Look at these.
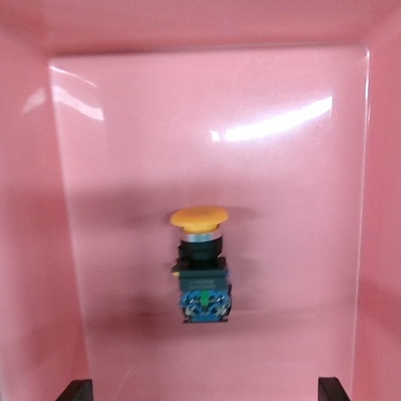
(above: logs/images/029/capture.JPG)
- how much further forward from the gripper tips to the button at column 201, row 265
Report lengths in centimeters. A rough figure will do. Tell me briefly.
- About 11 centimetres along the axis.
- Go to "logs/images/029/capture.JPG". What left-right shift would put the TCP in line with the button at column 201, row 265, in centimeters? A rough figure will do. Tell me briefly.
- 1 centimetre left, more or less.
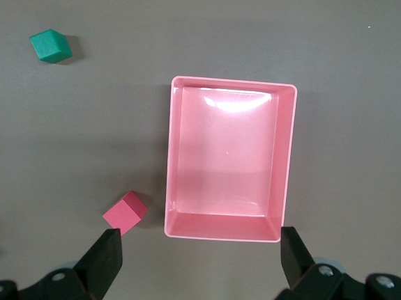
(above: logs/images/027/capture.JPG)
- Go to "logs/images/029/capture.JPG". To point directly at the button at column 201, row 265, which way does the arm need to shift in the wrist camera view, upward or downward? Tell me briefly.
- Looks like up.
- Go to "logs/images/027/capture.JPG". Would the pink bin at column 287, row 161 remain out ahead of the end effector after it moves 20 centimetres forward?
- yes
